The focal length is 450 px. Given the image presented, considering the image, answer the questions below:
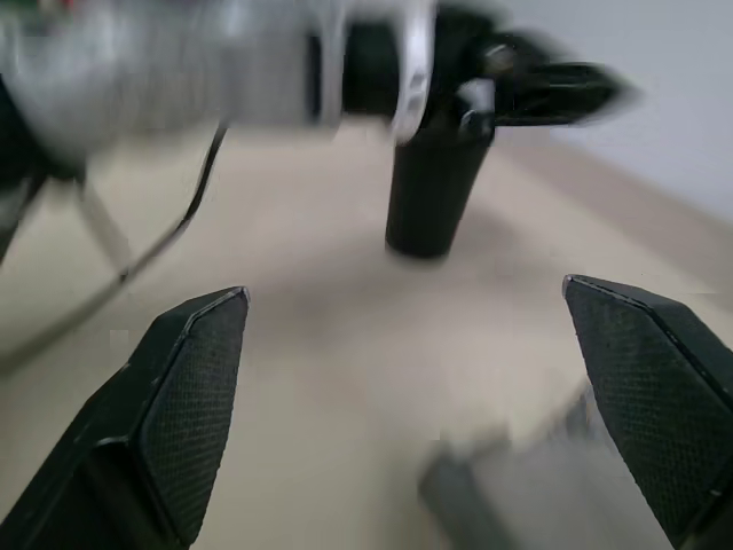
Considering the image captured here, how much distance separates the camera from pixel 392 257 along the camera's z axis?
400 mm

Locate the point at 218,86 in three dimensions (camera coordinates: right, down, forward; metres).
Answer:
(-0.068, -0.090, 0.214)

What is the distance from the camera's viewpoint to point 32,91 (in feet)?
0.66

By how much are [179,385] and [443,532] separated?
0.18m

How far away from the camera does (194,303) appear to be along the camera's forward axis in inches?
3.19

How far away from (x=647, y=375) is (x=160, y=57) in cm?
22.2

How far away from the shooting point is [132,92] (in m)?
0.21

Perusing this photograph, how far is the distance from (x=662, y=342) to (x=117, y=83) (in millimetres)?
230

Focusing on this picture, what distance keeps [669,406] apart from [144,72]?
229mm

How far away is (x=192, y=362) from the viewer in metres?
0.07

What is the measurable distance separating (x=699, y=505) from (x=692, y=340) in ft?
0.07

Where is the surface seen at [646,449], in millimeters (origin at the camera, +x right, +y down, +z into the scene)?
(47, 29, 73)

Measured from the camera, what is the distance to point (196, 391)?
7.2 cm

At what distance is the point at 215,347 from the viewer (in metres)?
0.08

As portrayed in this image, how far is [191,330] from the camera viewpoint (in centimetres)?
7.2

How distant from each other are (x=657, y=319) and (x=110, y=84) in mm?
230

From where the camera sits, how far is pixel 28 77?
7.82 inches

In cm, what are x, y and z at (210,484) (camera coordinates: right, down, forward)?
(-2.5, 3.5, 7.5)
